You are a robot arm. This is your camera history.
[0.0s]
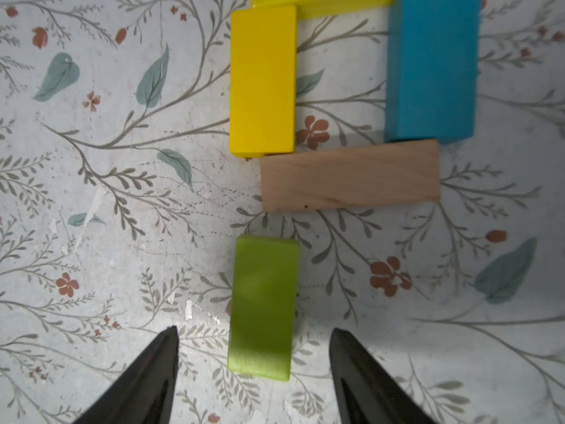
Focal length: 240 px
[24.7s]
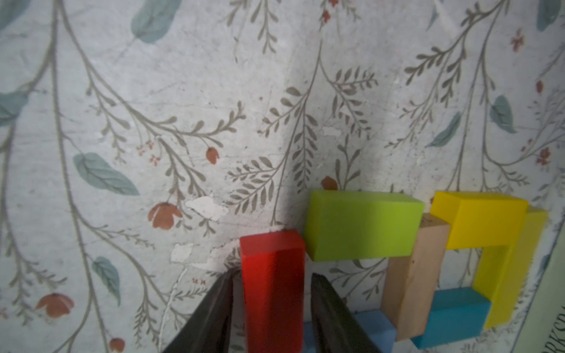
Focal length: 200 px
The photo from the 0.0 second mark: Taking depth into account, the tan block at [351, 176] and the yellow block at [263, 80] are 6 centimeters apart.
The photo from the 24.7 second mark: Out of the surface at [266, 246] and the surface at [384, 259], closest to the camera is the surface at [266, 246].
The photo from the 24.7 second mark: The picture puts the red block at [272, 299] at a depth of 9 centimeters.
